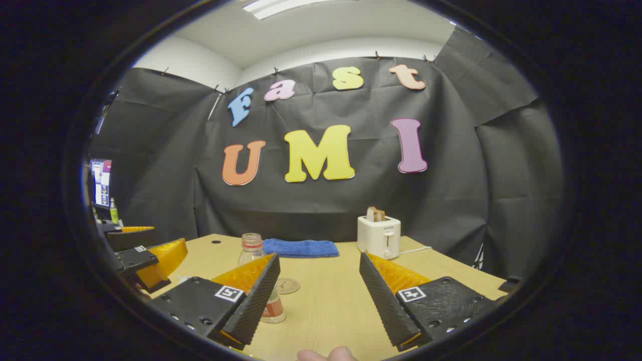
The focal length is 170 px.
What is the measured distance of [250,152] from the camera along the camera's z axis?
866 mm

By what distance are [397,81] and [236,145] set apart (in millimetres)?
1079

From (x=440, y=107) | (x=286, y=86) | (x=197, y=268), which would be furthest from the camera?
(x=286, y=86)

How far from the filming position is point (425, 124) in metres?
0.66

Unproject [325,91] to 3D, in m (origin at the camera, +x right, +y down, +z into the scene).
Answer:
(0.040, -0.696, 0.790)

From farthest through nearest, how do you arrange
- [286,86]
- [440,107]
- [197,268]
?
[286,86], [440,107], [197,268]

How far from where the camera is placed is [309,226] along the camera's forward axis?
0.80 m

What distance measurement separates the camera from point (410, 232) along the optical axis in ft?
2.31

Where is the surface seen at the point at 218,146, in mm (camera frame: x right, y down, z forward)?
(-673, -384, 925)

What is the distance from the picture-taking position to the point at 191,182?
846mm

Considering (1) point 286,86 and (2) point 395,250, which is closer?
(2) point 395,250

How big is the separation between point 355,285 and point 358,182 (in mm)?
521

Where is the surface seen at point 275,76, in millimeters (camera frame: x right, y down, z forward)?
(-315, -986, 869)

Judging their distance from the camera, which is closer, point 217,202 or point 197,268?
point 197,268

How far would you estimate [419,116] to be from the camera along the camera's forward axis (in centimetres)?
66.1

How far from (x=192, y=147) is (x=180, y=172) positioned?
216 millimetres

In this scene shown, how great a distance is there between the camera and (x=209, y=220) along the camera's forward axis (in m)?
0.89

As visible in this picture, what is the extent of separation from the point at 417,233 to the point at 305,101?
1.01 meters

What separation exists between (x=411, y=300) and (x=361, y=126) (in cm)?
84.9

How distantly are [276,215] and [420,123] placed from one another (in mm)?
940

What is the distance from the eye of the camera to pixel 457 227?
63.1 centimetres

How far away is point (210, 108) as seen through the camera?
2.941 feet

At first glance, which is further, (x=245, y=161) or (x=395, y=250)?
(x=245, y=161)
